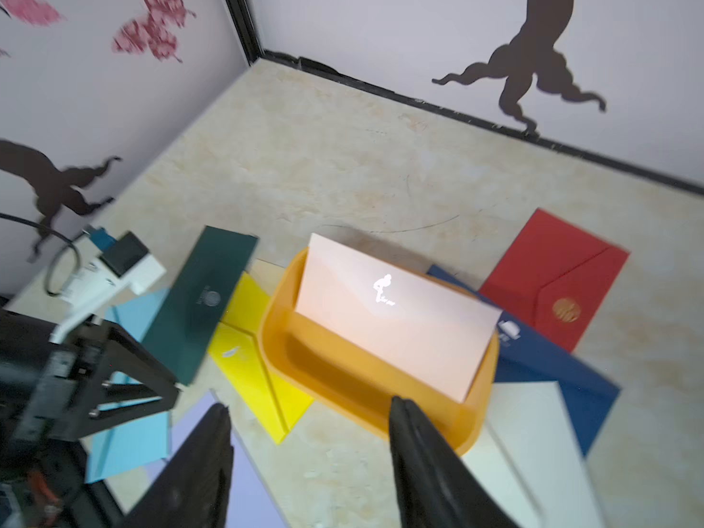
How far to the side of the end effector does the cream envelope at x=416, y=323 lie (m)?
right: 0.113 m
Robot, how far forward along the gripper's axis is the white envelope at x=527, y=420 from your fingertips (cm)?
approximately 16.3 cm
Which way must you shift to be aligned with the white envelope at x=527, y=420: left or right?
right
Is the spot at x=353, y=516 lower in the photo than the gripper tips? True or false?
true
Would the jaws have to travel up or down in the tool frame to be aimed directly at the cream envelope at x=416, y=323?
down
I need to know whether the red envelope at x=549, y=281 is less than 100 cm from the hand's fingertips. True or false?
true
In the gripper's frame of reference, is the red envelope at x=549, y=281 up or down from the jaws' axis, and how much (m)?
down: 0.140 m
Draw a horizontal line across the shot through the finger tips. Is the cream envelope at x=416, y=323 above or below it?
above
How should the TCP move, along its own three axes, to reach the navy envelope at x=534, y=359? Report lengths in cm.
right: 25.1 cm; down: 19.2 cm; forward: 20.8 cm
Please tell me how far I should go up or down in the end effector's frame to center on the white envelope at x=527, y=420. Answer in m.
down: 0.229 m
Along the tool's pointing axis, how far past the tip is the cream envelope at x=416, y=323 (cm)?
approximately 21.4 cm
